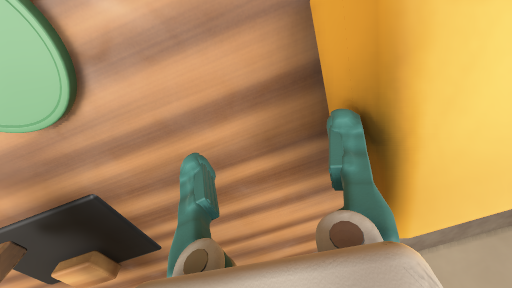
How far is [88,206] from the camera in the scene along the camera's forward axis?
0.733ft

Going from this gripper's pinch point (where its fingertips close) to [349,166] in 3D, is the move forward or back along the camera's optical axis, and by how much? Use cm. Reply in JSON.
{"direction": "back", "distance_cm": 4.4}

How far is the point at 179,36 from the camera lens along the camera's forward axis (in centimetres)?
14.5

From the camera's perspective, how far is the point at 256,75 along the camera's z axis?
0.545 ft

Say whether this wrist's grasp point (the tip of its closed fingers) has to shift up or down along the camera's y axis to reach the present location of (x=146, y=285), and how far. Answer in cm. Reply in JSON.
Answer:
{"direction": "down", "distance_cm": 3.6}

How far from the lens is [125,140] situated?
0.613 feet

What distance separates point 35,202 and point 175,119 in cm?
19.0

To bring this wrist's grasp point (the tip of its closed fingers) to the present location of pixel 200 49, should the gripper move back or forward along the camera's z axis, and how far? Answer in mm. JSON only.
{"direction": "forward", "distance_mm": 29}

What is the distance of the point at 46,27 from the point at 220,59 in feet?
0.367

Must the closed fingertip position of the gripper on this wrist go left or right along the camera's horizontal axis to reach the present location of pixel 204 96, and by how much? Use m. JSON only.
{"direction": "left", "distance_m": 0.050}

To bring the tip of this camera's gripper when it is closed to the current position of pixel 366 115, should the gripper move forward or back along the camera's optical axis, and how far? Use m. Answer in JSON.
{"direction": "back", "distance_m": 0.022}

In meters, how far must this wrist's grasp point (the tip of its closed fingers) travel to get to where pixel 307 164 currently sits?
0.117

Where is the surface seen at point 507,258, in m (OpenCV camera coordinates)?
(2.267, 1.032, 1.807)

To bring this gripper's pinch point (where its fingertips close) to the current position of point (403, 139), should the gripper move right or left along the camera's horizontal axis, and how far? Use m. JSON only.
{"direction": "right", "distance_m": 0.058}

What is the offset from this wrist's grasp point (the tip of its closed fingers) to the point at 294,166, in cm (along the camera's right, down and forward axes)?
(3.7, 2.4, 10.2)

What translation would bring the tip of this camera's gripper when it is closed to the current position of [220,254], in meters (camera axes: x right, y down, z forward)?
(-0.018, 0.037, -0.054)

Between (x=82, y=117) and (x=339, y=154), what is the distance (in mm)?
204

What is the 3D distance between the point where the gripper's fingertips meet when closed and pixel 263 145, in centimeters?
8.3

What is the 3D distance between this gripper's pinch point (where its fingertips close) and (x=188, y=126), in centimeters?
9.4

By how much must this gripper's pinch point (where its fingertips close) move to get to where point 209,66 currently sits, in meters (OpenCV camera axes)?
(-0.043, -0.063, 0.036)
